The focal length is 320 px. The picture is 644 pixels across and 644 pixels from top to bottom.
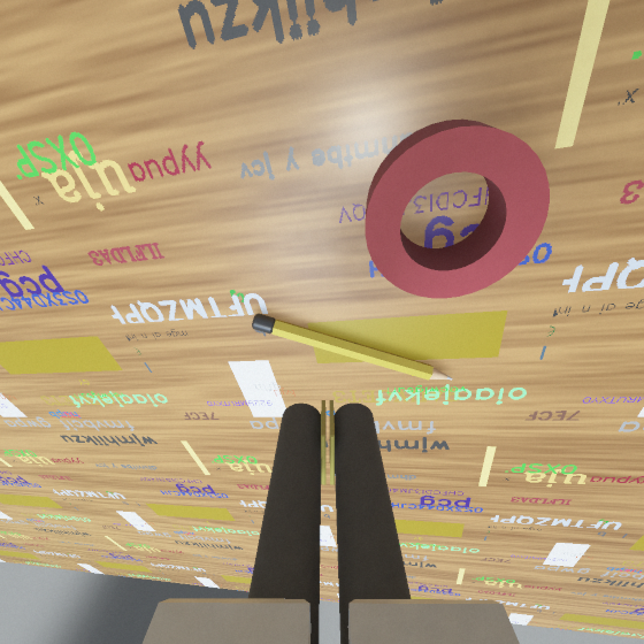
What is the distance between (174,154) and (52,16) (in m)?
0.047

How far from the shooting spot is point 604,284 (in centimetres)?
12.6

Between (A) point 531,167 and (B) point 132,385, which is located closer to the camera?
(A) point 531,167

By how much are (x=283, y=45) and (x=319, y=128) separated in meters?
0.024

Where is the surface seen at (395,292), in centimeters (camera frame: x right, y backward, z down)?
(3.2, -14.1, -1.3)

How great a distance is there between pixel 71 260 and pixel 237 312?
0.270ft

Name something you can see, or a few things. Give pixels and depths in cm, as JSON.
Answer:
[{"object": "pencil", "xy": [346, 347], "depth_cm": 15.4}]

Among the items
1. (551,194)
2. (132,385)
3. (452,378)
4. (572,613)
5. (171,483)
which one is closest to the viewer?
(551,194)

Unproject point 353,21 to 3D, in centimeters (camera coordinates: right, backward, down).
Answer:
(0.9, -9.0, -8.5)

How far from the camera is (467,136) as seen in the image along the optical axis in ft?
0.285

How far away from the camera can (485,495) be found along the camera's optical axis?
0.232 meters

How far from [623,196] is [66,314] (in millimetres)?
256

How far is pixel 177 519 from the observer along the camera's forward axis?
0.341 meters

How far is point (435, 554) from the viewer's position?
309mm

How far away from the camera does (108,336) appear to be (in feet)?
0.596

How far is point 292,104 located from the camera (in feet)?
0.340

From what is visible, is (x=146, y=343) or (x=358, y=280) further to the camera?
(x=146, y=343)

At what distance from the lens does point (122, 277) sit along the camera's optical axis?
0.155m
